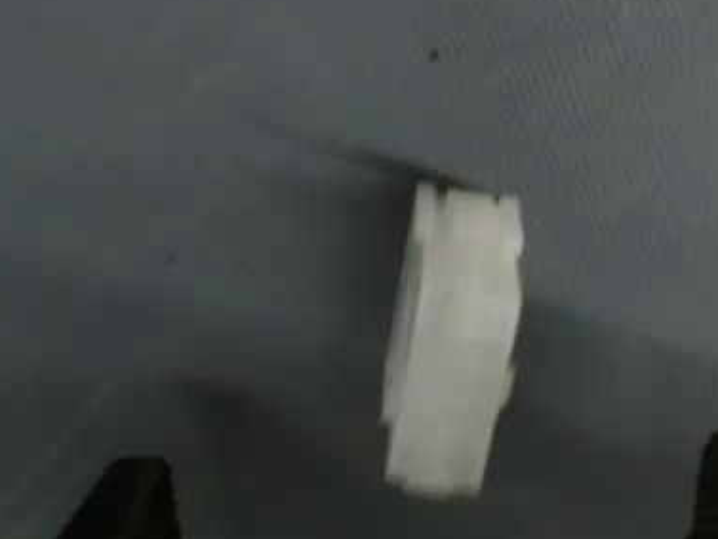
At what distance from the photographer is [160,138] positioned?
5.08 inches

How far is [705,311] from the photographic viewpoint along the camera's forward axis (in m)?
0.13

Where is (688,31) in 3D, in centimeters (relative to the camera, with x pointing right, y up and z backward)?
(3.5, 2.5, -12.1)

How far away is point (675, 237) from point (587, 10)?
2.8 centimetres

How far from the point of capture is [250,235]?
13.3cm

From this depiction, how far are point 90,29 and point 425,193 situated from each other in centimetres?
4.0

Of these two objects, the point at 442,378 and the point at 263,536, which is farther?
the point at 263,536

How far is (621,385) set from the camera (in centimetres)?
13.7

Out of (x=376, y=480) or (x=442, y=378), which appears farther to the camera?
(x=376, y=480)

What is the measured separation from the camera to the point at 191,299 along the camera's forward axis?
0.447 feet

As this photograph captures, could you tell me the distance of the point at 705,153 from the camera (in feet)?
0.41

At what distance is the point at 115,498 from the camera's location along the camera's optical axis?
11.2 centimetres

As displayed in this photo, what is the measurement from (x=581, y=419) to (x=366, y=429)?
26mm

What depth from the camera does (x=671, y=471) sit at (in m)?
0.14

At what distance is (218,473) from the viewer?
145mm

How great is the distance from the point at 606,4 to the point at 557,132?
0.048ft

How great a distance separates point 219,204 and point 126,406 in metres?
0.03

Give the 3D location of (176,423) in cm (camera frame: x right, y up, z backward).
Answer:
(-2.2, -1.9, -14.3)

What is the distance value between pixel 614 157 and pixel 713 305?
2.2cm

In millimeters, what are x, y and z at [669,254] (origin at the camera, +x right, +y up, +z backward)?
(35, 2, -131)
